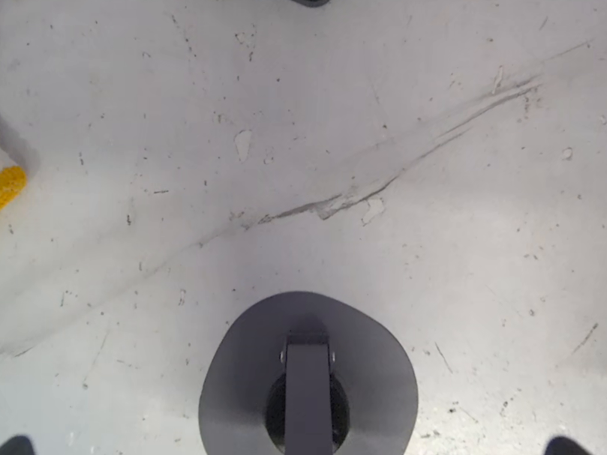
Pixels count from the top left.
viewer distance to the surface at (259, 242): 19.8 cm
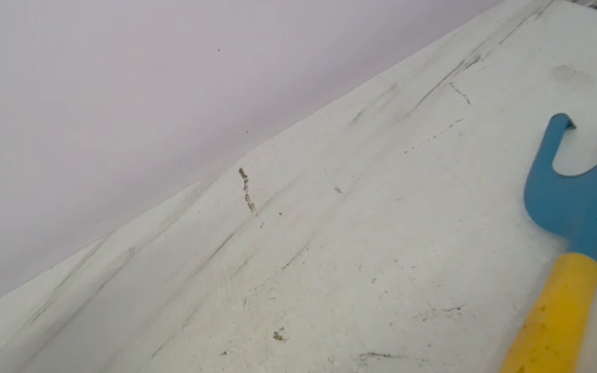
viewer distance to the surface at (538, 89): 36.5 cm
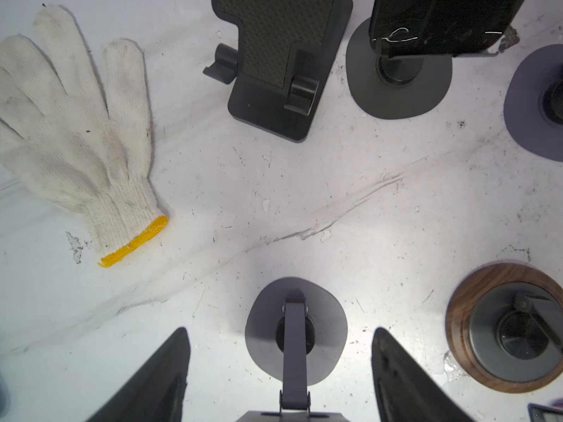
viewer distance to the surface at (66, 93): 20.7 cm
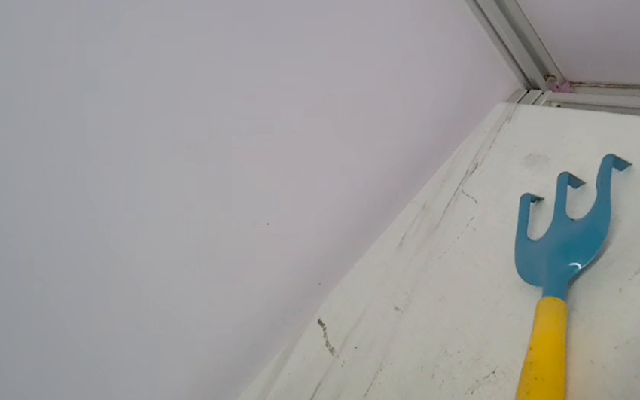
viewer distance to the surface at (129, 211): 51.4 cm
